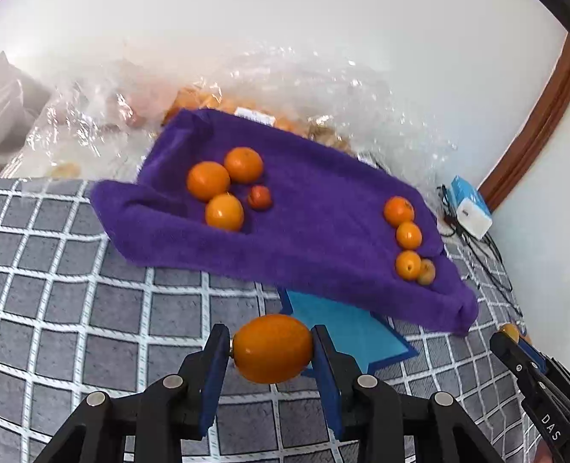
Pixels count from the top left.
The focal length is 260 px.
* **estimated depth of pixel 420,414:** 5.9cm
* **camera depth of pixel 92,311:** 13.5cm
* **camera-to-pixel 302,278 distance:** 19.6cm
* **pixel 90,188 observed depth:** 19.3cm
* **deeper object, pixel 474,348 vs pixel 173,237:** pixel 474,348
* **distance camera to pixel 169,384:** 6.6cm
